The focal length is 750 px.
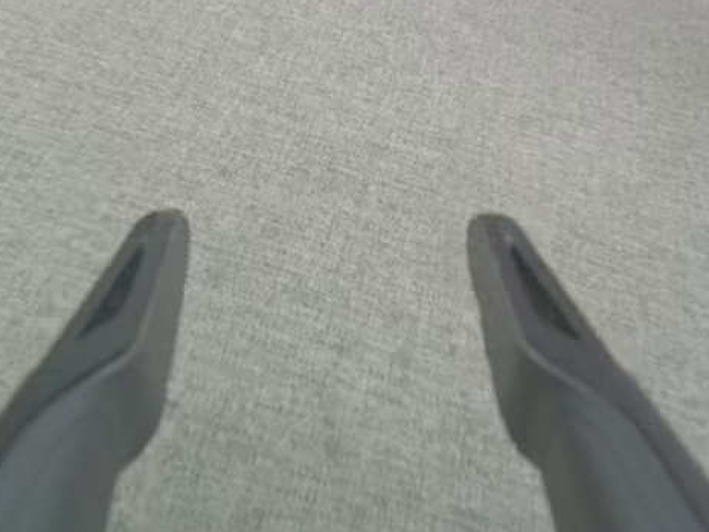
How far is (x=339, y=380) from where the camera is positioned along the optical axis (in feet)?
0.502

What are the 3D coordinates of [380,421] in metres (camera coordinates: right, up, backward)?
(0.005, -0.030, -0.150)

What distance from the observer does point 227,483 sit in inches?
5.47

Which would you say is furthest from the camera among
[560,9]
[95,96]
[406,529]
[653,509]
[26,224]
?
[560,9]

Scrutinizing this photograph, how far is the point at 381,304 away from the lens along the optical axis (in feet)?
0.540

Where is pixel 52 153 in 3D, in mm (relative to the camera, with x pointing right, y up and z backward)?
(-71, 27, -173)

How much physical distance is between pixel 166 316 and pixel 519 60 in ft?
0.558

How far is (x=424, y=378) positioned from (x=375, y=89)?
3.47 inches

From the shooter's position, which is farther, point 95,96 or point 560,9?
point 560,9

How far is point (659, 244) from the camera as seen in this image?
189mm

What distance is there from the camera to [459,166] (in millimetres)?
193

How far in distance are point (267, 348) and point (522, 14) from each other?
15.6 centimetres

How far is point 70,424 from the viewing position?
0.244 ft

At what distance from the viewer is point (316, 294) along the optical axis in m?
0.163

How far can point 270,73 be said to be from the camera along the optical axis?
0.202m

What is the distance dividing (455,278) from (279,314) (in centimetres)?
4.1

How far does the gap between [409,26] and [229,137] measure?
0.254 ft

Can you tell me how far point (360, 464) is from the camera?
145 millimetres

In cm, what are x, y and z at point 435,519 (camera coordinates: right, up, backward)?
(1.5, -4.5, -14.1)

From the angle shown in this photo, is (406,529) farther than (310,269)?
No

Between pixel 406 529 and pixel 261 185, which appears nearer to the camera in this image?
pixel 406 529

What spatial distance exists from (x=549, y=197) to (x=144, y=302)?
130mm

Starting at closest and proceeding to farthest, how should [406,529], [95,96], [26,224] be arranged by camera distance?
[406,529] < [26,224] < [95,96]
